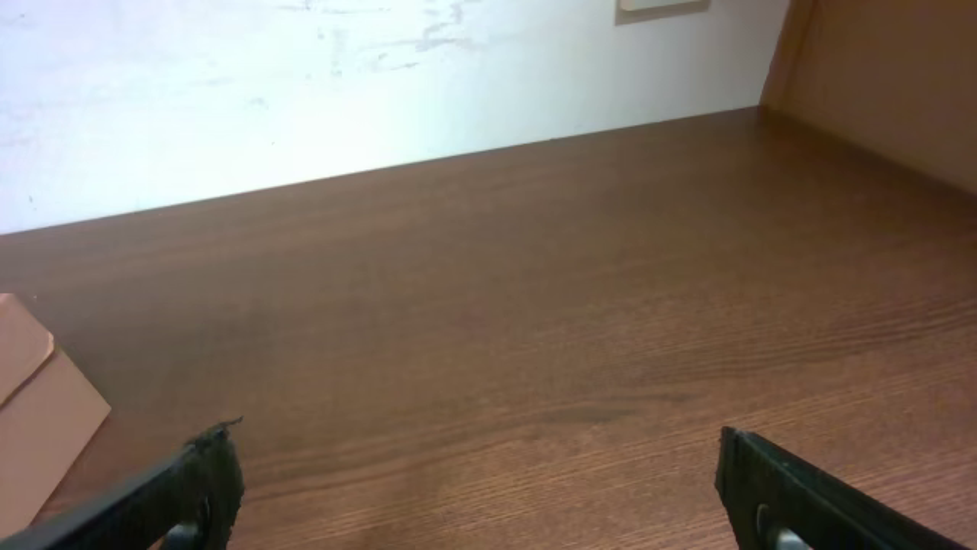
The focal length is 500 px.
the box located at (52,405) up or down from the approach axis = Down.
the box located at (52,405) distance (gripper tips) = 31.2 centimeters.
